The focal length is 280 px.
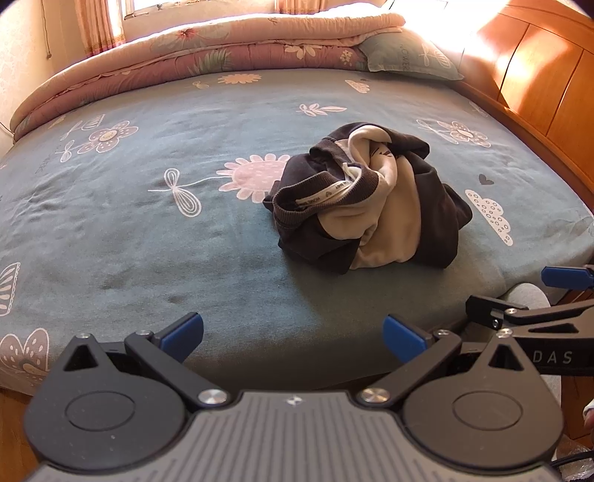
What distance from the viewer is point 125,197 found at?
25.8cm

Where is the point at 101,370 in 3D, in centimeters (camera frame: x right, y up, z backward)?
(-5.6, -3.5, -6.0)

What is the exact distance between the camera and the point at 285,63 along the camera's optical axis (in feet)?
2.166

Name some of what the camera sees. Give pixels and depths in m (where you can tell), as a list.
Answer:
- folded pink quilt [208,55]: 0.621 m
- wooden headboard [538,74]
- teal pillow [404,55]
- teal flower-print sheet [148,230]: 0.225 m

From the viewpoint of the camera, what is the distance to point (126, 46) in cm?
57.0

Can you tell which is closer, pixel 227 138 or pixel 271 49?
pixel 227 138

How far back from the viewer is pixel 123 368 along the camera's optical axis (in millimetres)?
79

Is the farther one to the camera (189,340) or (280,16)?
(280,16)

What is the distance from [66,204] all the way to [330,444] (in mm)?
372

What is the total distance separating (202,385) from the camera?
0.064m

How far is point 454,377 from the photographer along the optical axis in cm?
6.1

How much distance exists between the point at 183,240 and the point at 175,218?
0.031 meters

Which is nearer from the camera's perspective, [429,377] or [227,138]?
[429,377]

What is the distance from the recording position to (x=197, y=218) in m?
0.235

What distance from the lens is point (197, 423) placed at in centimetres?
5.0

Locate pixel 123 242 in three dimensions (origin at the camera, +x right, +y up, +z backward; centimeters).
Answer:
(-15.5, 0.7, -21.5)

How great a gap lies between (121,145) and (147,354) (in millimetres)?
403

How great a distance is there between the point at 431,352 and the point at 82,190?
38.9 centimetres
